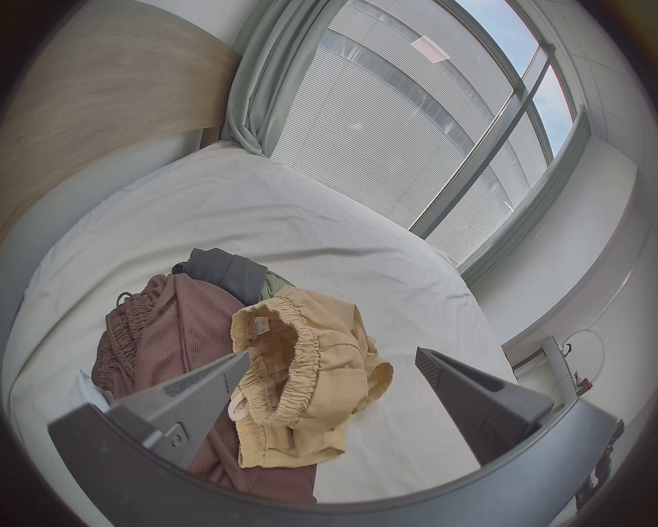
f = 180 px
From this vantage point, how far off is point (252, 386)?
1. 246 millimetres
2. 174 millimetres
2. 174 millimetres

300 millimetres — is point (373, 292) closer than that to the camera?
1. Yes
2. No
2. No

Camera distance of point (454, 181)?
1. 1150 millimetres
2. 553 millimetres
1. 1150 millimetres

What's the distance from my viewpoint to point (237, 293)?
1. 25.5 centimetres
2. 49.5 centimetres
1. 25.5 centimetres

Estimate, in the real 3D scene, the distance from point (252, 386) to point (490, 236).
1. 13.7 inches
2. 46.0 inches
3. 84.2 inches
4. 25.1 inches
3. 84.2 inches

